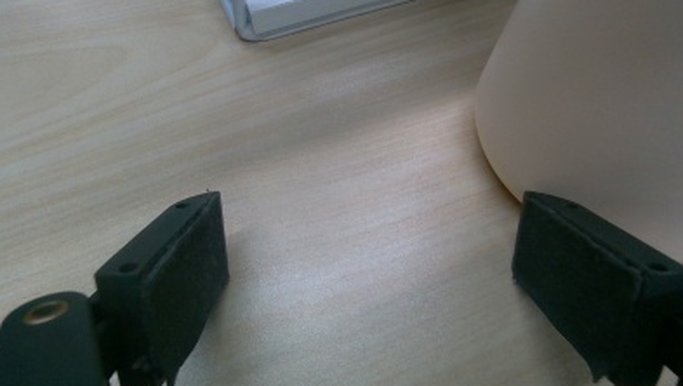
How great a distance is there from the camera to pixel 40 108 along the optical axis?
12.7 cm

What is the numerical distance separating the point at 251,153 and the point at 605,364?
102mm

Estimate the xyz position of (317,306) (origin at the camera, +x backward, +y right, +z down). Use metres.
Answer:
(-0.099, -0.006, 0.030)

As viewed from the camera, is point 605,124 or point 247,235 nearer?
point 605,124

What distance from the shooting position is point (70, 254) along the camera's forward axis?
10.3cm

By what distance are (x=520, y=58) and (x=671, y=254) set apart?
2.19 inches

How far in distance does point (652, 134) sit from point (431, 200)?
55 millimetres

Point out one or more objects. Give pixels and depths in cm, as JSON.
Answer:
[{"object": "mug", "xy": [600, 93], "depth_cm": 7.3}]

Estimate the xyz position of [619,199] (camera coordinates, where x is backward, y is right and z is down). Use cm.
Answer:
(-8.4, 6.2, 0.1)

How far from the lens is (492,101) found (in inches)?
4.19

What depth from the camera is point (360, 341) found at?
0.311ft

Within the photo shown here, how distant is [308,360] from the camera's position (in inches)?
3.64

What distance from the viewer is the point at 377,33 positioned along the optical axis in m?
0.15

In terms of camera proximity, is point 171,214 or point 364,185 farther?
point 364,185

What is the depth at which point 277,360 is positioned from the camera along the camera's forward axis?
0.09m

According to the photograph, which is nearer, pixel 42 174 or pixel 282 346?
pixel 282 346

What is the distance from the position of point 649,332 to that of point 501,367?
39 mm

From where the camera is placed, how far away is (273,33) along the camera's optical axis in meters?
0.14
